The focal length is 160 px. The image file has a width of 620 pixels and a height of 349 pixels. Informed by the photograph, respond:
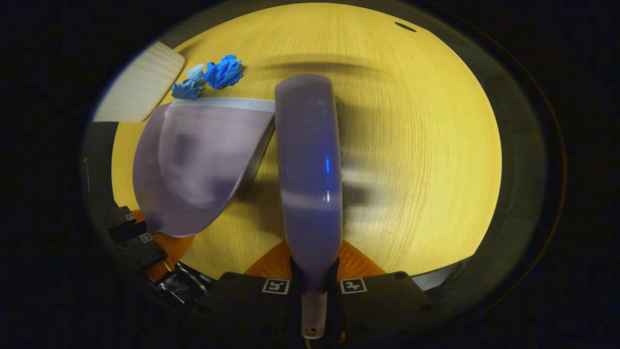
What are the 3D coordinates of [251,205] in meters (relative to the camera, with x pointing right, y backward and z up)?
(-0.059, -0.144, -0.031)

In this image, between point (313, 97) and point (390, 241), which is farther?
point (390, 241)

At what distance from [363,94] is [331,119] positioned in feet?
0.231

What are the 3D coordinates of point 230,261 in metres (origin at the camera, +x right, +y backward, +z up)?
(-0.105, -0.156, -0.123)

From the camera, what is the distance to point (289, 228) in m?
0.093

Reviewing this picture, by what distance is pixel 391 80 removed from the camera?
0.379ft

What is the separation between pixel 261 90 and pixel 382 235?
0.208 meters

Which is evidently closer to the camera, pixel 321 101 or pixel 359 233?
pixel 321 101

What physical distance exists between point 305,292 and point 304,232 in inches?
2.63

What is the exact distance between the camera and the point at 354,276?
0.250ft

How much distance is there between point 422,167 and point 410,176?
0.018m

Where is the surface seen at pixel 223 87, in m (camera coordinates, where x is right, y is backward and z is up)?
(-0.106, -0.134, 0.125)

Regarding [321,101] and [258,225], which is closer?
[321,101]

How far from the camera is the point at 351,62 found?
0.118m

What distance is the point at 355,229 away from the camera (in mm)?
137

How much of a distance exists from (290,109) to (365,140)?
0.074 metres

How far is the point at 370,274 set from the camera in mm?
76

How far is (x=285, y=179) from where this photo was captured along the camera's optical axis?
90mm

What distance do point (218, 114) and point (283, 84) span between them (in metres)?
0.104

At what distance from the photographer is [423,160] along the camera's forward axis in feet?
0.398

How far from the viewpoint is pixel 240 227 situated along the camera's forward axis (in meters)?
0.148
